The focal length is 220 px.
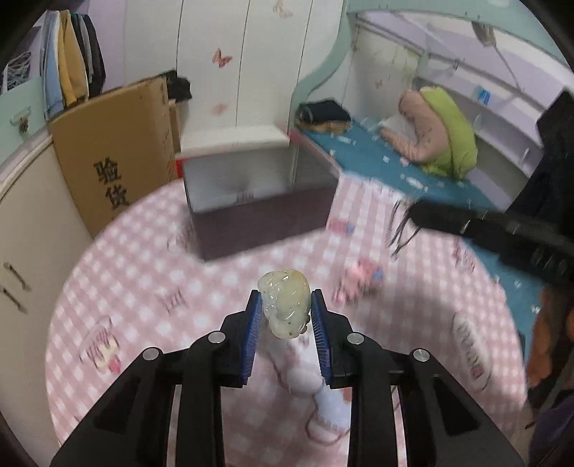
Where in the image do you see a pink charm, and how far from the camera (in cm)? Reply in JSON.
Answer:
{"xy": [360, 278], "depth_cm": 21.5}

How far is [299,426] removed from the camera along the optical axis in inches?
4.61

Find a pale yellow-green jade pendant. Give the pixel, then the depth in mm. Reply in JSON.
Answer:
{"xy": [285, 305], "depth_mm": 116}

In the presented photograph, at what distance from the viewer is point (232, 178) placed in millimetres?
258

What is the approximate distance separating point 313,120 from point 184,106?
0.832 m

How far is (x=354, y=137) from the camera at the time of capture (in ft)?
4.407

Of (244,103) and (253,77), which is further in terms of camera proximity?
(244,103)

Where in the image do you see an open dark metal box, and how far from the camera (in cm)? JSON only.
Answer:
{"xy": [258, 212], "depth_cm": 19.0}

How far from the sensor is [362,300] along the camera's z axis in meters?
0.197

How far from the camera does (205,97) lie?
1131mm

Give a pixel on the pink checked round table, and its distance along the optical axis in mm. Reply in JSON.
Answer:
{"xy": [136, 294], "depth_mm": 171}

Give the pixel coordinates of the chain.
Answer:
(400, 230)

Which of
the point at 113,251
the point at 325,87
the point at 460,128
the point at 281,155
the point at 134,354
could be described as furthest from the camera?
the point at 325,87

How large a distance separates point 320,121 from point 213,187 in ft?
4.104

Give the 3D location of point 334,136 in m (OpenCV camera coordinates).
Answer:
(0.294, -0.667, 1.293)

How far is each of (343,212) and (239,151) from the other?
15.2cm

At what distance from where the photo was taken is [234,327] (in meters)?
0.088

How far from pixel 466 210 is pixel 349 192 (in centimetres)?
23.2

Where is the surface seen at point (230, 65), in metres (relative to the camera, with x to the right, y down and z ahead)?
(-0.363, -1.093, 1.028)

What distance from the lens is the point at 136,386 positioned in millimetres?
47

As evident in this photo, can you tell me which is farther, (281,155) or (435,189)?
(435,189)

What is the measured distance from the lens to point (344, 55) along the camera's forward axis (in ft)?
3.747
